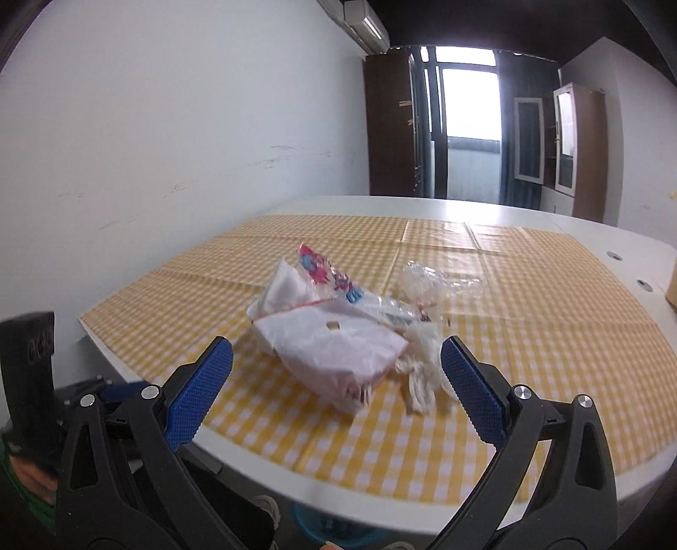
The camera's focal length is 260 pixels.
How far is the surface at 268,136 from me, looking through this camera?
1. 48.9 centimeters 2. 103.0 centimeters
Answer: 2
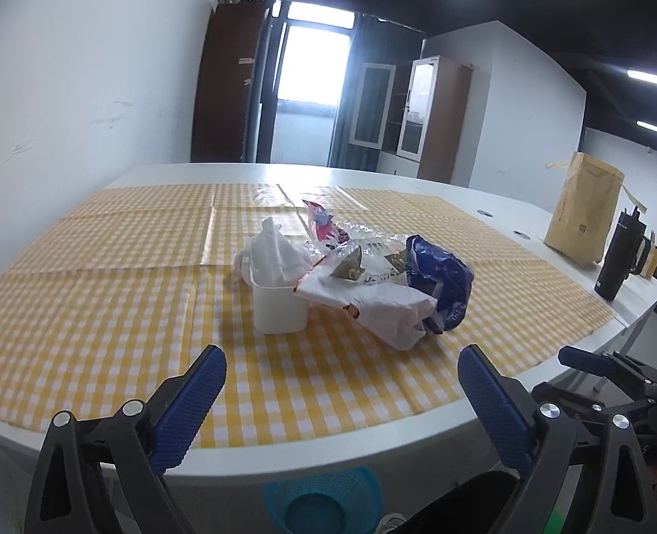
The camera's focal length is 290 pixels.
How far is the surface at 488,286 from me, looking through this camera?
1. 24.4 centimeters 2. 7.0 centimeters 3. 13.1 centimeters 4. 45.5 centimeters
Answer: 4
